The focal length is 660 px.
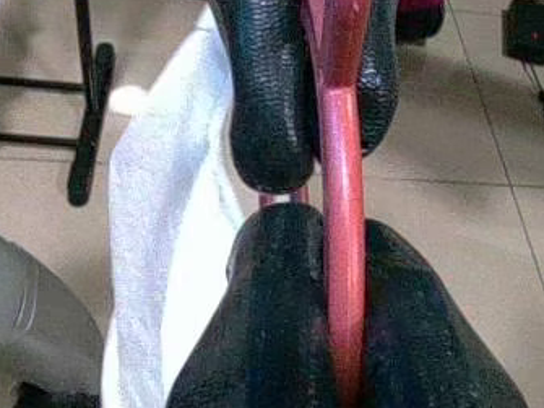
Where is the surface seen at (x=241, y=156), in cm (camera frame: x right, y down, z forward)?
(-0.4, -0.7, 9.3)

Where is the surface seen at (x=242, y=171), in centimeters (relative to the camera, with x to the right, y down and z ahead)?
(-0.4, -0.5, 9.4)

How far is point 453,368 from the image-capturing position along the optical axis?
63mm

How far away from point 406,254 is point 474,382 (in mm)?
21

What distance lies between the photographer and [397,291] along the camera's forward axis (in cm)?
7.1

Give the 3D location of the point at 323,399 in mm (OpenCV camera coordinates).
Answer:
(5, 18, 61)

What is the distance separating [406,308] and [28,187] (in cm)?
116.4

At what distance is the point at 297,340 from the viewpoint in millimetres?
64

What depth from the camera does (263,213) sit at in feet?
0.297

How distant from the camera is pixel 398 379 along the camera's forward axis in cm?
6.3

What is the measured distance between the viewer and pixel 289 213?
88mm

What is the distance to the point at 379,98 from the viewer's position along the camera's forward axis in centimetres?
9.2

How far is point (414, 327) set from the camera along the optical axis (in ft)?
0.219

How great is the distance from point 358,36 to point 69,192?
111.4cm

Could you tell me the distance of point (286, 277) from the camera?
72 mm

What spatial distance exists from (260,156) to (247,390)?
0.038 m
